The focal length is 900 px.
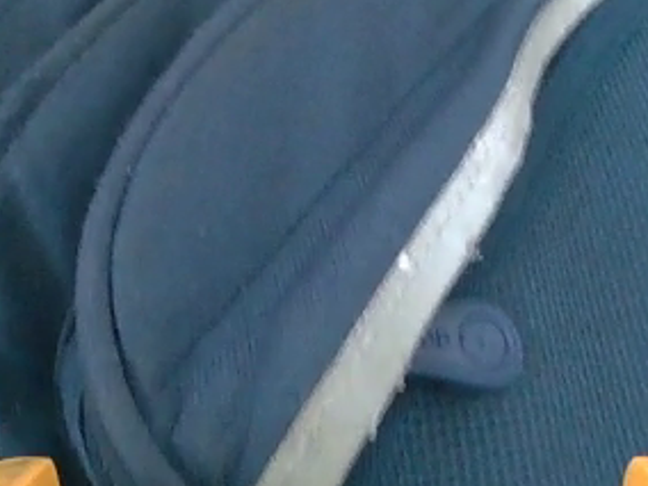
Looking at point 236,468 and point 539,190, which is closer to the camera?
point 236,468

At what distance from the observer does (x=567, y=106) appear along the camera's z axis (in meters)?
0.183

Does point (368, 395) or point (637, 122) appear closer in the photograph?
point (368, 395)

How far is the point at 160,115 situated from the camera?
142 millimetres

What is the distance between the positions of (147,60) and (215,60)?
2.3cm

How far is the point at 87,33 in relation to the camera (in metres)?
0.164

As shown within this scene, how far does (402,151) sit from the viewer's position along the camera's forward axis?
0.506 feet

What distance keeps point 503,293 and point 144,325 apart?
65 millimetres

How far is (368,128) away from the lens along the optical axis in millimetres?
158

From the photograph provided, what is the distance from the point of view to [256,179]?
14.6 cm

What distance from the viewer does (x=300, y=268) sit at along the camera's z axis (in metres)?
0.141

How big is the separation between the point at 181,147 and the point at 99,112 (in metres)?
0.025

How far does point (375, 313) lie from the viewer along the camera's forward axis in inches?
5.41

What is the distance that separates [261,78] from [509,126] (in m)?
0.045

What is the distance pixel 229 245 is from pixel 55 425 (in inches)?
1.46

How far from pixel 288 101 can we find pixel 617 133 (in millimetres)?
73

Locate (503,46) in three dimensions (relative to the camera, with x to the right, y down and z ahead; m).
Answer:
(0.035, -0.038, 0.172)

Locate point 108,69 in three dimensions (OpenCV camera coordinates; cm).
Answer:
(-3.9, -3.1, 16.1)

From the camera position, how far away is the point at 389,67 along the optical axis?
165mm

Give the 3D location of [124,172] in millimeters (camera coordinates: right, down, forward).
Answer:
(-30, -11, 137)
